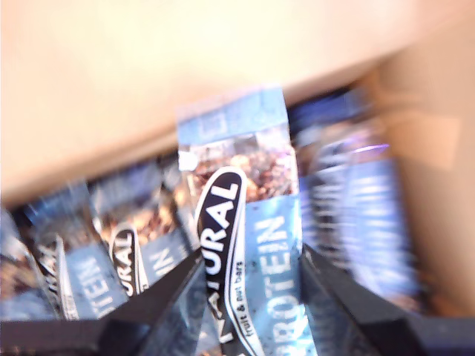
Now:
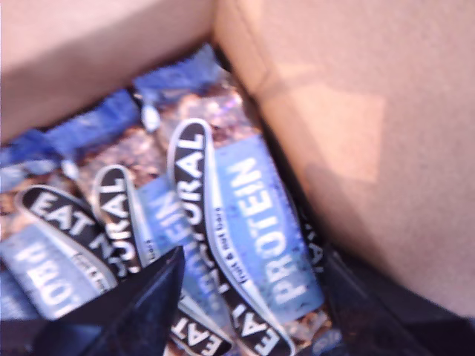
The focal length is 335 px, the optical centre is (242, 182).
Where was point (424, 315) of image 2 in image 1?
on the gripper
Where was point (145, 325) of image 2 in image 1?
on the gripper
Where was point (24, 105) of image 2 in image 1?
hidden
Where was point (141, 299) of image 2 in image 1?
on the gripper
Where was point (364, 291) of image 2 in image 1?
on the gripper
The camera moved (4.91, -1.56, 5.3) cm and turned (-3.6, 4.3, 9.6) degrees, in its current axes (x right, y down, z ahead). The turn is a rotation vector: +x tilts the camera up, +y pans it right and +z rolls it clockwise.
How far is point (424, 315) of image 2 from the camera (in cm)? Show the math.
In image 1: it moves with the camera, so can't triangulate
Estimated depth ≈ 7.9 cm
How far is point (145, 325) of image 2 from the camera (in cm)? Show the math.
In image 1: it moves with the camera, so can't triangulate
Estimated depth ≈ 9.6 cm
